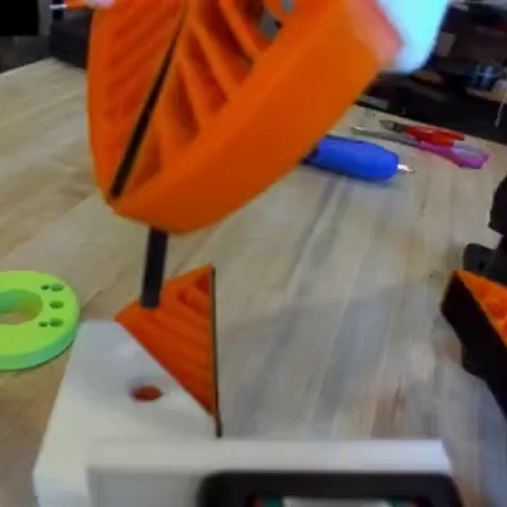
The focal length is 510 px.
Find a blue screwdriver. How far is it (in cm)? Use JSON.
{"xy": [348, 157], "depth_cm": 64.2}
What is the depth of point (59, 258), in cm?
45.0
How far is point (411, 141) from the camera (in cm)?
79.1
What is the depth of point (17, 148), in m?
0.602
